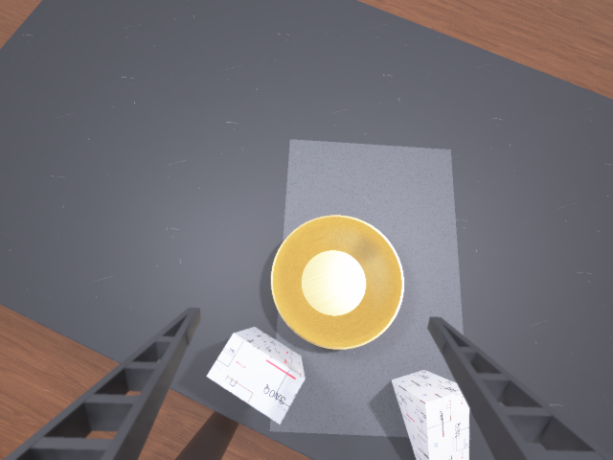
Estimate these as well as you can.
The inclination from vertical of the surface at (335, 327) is 44 degrees.
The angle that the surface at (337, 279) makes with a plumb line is 90 degrees.
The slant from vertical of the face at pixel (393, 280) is 36 degrees.
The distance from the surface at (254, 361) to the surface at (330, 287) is 19.4 cm.
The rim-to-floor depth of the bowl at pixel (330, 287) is 4.5 cm.
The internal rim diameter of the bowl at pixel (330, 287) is 16.3 cm.
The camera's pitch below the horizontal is 75 degrees.
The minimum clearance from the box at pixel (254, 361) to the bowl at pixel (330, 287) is 2.2 cm.
